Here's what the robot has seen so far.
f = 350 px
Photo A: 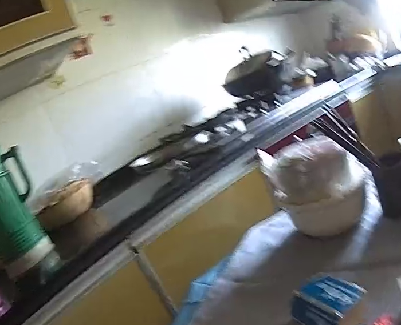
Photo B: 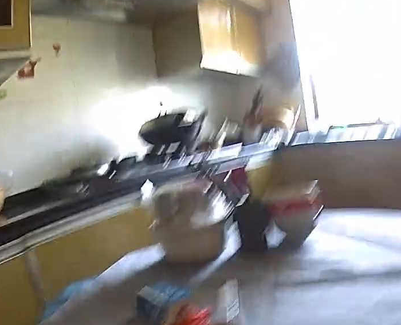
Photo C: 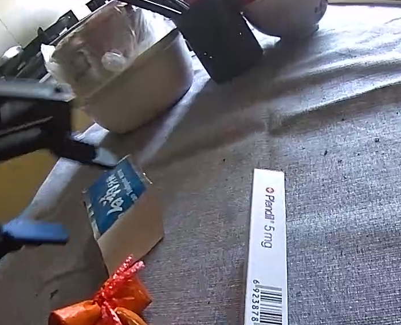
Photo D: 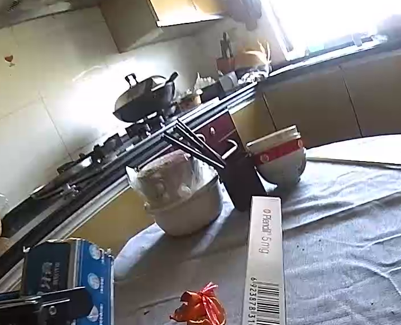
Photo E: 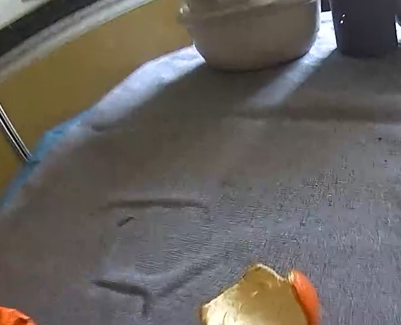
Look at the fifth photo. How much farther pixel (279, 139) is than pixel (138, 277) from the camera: 66 mm.
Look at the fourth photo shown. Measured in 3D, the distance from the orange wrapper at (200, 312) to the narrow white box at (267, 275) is 321 mm.
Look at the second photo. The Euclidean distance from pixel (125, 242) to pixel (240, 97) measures 1755 mm.
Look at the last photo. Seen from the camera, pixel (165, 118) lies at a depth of 362 mm.
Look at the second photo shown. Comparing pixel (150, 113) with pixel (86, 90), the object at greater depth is pixel (150, 113).
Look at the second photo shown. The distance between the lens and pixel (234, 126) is 2357 mm.
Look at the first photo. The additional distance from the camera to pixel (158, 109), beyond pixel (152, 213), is 727 mm.
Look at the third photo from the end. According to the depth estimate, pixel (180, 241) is 237 mm from the camera.
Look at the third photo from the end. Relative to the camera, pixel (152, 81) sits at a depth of 421 mm.
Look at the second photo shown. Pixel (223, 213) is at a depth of 733 mm.
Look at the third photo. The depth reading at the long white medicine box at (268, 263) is 120 mm.
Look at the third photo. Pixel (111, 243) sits 243 mm from the camera.
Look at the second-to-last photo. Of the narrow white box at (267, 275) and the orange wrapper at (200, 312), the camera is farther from the orange wrapper.
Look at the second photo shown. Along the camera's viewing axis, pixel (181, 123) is 1487 mm out.
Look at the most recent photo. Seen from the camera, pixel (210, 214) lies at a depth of 222 mm.
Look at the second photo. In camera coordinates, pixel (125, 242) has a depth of 951 mm.
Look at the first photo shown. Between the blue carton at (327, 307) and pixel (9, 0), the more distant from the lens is pixel (9, 0).
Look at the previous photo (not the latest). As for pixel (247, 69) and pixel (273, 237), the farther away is pixel (247, 69).
